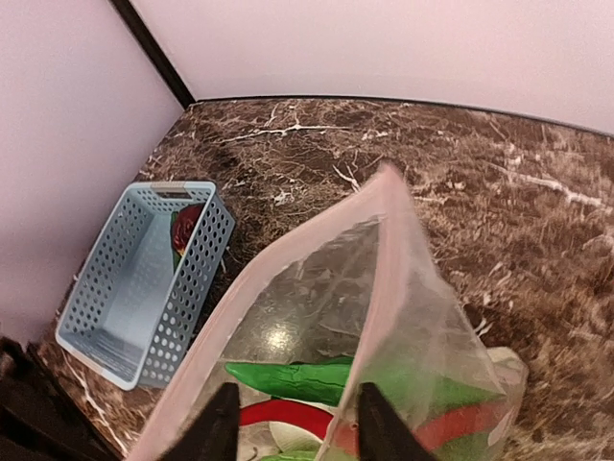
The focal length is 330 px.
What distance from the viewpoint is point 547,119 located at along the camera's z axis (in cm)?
43.0

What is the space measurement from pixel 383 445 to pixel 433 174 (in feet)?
1.415

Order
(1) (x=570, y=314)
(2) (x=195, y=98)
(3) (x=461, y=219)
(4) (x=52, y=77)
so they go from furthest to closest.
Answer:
(2) (x=195, y=98), (4) (x=52, y=77), (3) (x=461, y=219), (1) (x=570, y=314)

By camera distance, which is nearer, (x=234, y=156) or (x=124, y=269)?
(x=124, y=269)

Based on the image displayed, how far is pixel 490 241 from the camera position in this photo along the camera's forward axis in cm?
36.1

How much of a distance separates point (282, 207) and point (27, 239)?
52.7 cm

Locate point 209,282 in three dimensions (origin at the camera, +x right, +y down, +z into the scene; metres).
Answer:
(-0.124, 0.072, 0.449)

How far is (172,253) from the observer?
0.475 meters

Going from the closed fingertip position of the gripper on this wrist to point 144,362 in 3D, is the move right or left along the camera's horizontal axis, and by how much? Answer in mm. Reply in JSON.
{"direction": "left", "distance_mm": 178}

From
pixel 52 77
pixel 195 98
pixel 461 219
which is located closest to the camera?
pixel 461 219

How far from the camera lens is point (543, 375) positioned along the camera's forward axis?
0.261 metres

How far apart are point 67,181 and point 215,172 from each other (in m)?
0.335

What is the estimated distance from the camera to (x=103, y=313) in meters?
0.477

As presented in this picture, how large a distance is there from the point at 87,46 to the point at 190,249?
54.6 cm

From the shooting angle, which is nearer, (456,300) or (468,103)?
(456,300)

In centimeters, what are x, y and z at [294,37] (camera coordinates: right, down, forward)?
(-0.8, -35.9, 54.0)

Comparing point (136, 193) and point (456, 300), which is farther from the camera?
point (136, 193)

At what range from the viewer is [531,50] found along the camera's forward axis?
0.358 meters

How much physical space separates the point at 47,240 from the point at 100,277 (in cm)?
22.2

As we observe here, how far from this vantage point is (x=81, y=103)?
56.3 centimetres

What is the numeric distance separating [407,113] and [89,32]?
2.244 ft

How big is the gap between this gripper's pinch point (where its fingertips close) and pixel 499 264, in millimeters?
346

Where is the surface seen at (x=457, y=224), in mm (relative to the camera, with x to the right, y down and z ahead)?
(203, -9, 388)

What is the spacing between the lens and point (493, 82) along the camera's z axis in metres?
0.440

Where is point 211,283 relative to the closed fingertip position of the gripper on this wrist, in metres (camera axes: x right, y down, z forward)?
(-0.124, 0.023, 0.364)

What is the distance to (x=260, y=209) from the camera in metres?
0.502

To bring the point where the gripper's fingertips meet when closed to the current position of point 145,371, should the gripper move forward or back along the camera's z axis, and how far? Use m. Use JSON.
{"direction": "forward", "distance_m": 0.240}
